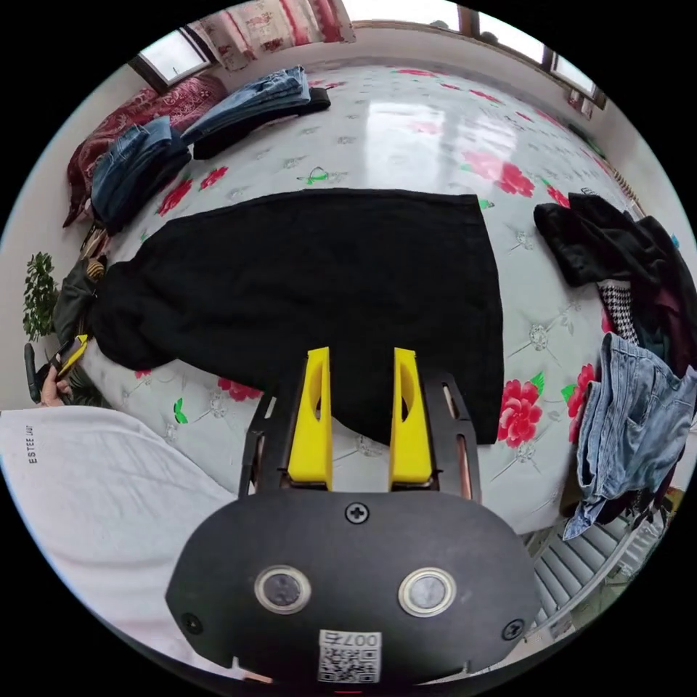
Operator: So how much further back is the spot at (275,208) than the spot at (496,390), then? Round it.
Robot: 2 inches
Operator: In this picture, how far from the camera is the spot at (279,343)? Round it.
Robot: 8 inches
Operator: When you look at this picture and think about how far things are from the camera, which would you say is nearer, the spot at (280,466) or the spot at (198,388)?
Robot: the spot at (280,466)
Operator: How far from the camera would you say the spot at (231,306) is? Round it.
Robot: 8 inches
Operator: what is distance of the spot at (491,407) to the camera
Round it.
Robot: 6 inches
